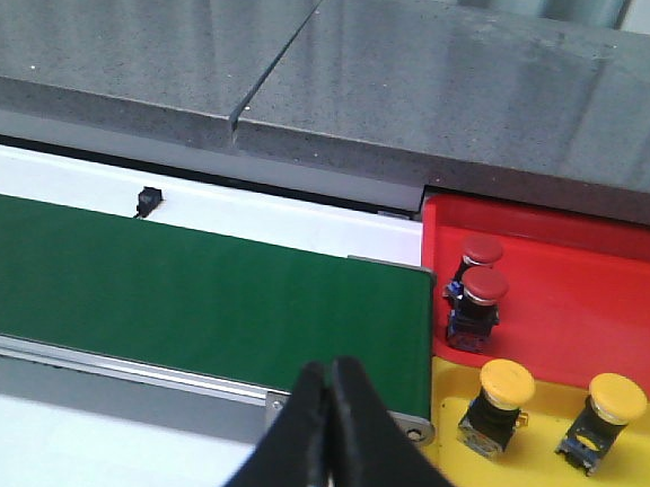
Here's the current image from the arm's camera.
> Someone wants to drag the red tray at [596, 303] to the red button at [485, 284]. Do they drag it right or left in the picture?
left
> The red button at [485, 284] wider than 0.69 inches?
yes
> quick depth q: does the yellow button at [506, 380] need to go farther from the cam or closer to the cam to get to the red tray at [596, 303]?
farther
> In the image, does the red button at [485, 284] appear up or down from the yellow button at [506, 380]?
up
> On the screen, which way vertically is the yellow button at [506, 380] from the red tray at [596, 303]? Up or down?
down
